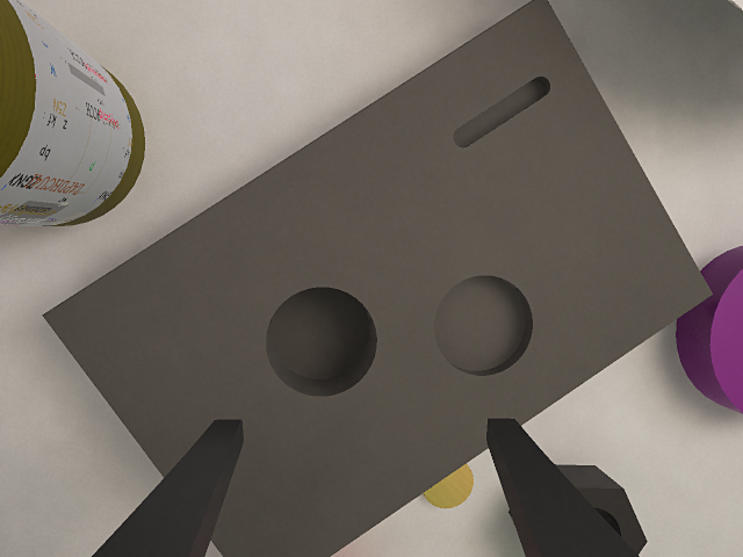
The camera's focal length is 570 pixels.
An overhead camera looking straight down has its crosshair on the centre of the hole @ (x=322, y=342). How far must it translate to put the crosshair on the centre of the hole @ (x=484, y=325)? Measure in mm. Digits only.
52

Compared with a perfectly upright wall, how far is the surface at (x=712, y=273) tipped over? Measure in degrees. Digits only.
0

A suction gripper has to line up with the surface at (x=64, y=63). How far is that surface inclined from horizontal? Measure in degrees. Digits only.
90

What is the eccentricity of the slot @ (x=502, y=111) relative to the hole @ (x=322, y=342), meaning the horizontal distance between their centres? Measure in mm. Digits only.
92

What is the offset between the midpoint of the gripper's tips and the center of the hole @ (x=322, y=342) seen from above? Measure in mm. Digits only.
12

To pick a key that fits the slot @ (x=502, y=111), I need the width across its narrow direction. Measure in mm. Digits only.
6

